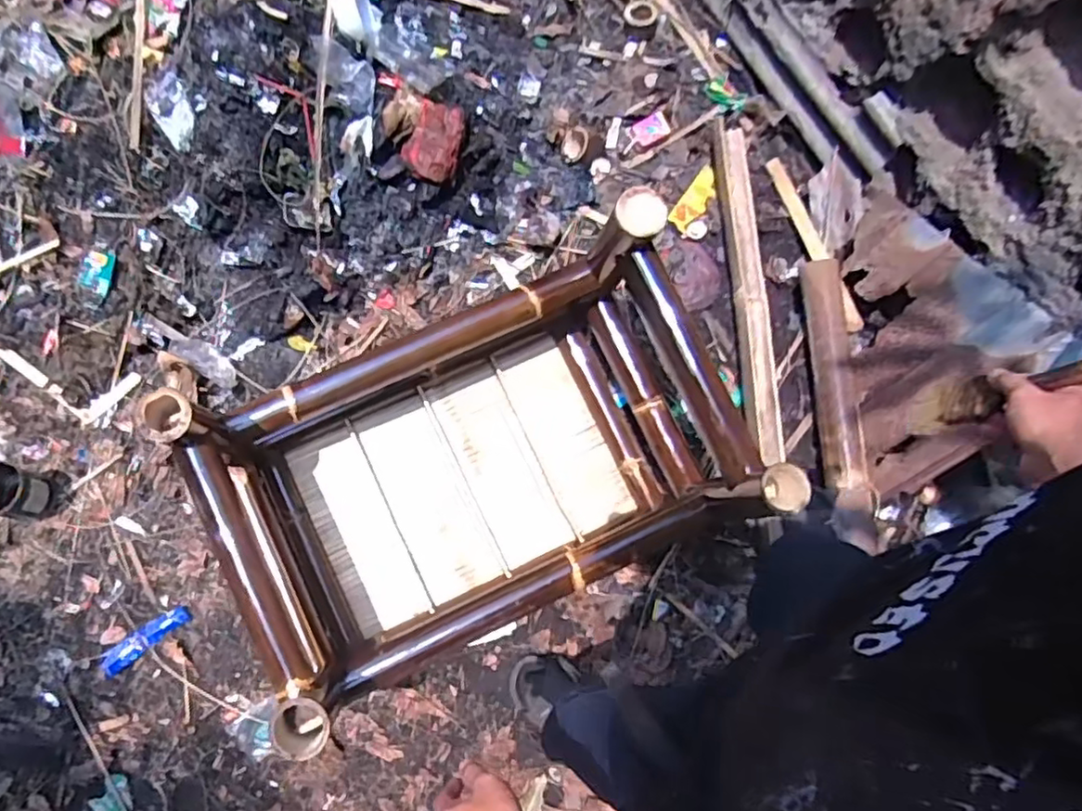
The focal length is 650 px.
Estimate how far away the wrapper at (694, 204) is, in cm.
146.8
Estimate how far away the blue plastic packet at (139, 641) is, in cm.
131.1
